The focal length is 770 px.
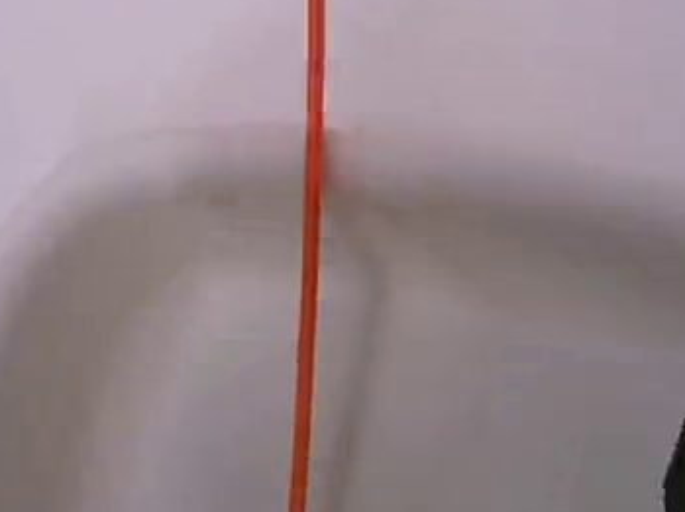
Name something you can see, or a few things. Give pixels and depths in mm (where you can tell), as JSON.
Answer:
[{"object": "bowl", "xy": [556, 352], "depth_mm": 159}, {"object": "tie", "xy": [315, 95]}]

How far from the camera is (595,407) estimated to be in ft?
0.512

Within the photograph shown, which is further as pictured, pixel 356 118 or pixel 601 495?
pixel 356 118

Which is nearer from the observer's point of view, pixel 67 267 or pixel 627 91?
pixel 67 267

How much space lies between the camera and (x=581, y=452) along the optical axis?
0.155 m

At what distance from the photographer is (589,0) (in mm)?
175

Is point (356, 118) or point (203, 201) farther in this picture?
point (356, 118)

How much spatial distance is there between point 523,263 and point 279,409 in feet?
0.192

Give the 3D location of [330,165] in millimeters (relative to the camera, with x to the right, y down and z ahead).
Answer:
(-2, -16, 136)

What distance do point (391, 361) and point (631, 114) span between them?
0.075 m

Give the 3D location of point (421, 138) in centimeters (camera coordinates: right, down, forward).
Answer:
(1.8, -2.7, 17.5)

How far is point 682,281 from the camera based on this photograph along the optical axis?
14.0cm

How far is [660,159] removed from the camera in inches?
6.54

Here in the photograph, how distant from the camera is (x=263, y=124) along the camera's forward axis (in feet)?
0.594

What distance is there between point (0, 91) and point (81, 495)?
0.339ft

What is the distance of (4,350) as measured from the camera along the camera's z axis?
0.473ft

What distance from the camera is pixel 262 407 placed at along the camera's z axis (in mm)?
166
